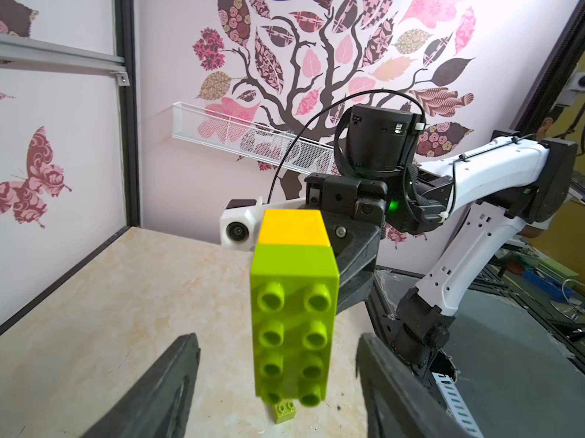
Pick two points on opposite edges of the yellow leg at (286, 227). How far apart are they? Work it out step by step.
True span: about 3.1 cm
Endpoints: (261, 227), (325, 228)
Span in pixels = sqrt((325 - 261)^2 + (228 - 227)^2) = 64 px
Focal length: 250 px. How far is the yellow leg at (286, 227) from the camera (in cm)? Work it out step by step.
Distance = focal length * true span / span in pixels = 250 * 3.1 / 64 = 12.1 cm
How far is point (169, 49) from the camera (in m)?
0.652
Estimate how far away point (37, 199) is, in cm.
49.3
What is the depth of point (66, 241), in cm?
57.2
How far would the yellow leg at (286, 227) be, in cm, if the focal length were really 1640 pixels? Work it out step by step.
Distance = focal length * true span / span in pixels = 1640 * 3.1 / 64 = 79.4 cm
